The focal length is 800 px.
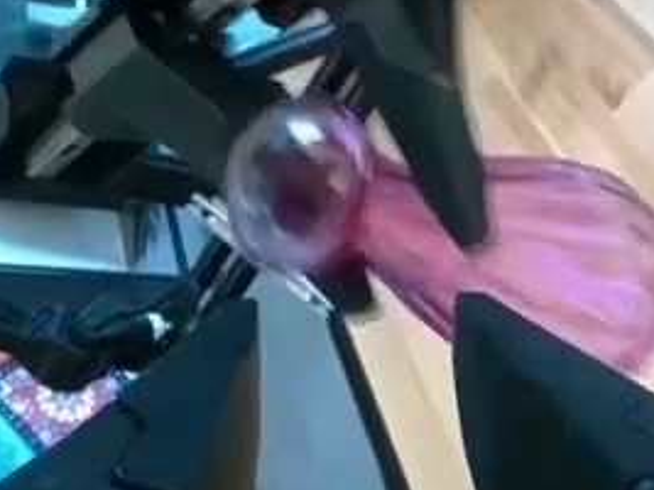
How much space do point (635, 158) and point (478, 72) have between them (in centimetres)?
15.0

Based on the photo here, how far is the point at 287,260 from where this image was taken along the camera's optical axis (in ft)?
0.561

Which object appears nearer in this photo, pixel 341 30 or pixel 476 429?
pixel 476 429

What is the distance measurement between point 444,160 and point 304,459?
2.064 metres

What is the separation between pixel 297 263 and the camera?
0.171 metres

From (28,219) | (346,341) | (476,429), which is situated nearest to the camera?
(476,429)

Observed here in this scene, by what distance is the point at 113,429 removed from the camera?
68 mm

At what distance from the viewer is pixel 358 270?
0.572 ft

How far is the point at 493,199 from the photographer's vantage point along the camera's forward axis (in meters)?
0.170

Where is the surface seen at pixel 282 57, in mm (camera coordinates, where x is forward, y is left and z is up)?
(593, 34, 142)

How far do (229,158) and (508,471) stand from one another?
0.107 metres

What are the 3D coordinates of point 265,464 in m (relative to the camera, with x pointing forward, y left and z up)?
(2.296, 0.178, -0.618)

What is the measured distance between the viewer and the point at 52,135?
0.685 ft

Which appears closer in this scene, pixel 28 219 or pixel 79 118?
pixel 79 118

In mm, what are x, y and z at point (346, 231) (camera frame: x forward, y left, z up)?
(169, -4, 3)

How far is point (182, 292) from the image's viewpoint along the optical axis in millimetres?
862

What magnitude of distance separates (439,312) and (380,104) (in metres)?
0.046

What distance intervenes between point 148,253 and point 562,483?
10.867 feet

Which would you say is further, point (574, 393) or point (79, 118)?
point (79, 118)

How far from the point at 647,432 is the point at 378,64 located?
0.105 meters

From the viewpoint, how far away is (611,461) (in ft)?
0.219

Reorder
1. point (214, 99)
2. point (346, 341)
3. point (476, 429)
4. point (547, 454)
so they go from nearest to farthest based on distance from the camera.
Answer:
1. point (547, 454)
2. point (476, 429)
3. point (214, 99)
4. point (346, 341)

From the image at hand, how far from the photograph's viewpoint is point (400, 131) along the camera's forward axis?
16.1 cm
